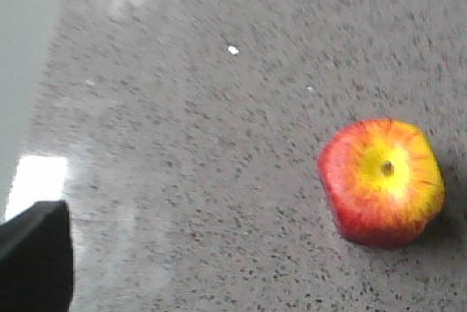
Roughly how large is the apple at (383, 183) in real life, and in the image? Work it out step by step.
True size ≈ 6.8 cm
Edge pixels: (363, 120), (403, 244)
Apparent size = √((403 - 363)² + (244 - 120)²) = 130 px
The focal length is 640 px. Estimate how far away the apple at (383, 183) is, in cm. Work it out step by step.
Depth = focal length × true size / apparent size = 640 × 6.8 / 130 = 33.5 cm
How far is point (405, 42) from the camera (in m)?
0.434
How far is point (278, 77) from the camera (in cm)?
42.8
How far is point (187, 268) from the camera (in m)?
0.377
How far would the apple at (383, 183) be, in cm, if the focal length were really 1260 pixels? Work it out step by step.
Depth = focal length × true size / apparent size = 1260 × 6.8 / 130 = 65.9 cm
